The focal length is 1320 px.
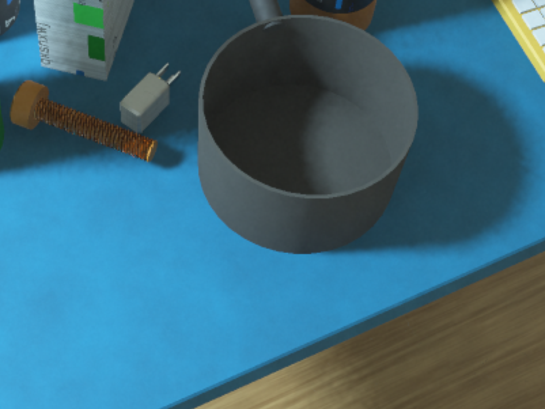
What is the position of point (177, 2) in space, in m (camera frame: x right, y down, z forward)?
(-0.085, -0.181, 1.170)

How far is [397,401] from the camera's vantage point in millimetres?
1659

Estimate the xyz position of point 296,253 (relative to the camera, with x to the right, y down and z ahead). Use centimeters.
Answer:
(2.0, 3.9, 105.6)

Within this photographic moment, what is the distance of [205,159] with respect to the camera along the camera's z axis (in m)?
1.026

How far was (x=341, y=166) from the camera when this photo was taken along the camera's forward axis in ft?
3.595

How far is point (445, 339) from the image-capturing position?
170.6cm

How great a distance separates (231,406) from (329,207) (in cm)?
70.0

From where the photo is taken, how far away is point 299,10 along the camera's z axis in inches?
45.29

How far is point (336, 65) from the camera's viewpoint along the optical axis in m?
1.100

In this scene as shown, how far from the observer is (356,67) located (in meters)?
1.088

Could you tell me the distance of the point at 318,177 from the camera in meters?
1.089

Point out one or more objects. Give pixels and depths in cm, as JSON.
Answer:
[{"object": "pot", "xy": [296, 113], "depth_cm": 111.8}, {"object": "plug", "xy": [147, 101], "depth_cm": 108.0}]
